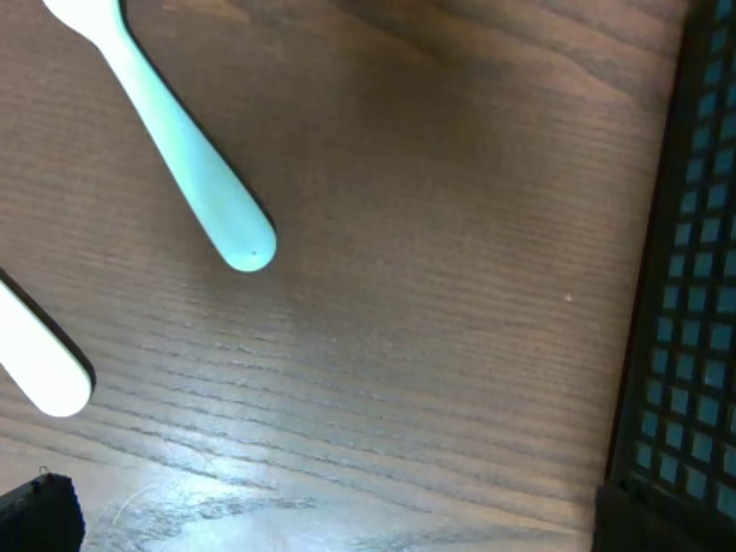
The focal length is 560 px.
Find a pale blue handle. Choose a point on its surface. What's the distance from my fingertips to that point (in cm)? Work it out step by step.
Where the fingertips would meet: at (326, 506), depth ≈ 9.5 cm
Pale blue handle: at (234, 222), depth ≈ 21.5 cm
Forward = object depth − fingertip depth = 21.5 − 9.5 = 12.0 cm
Right of the fingertips ≈ -3.7 cm
Down from the fingertips ≈ -6.7 cm
Total distance = √(forward² + right² + down²) = √(12.0² + (-3.7)² + (-6.7)²) = 14.2 cm
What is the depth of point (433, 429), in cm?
23.0
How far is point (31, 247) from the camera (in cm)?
21.4
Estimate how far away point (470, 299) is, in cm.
22.9
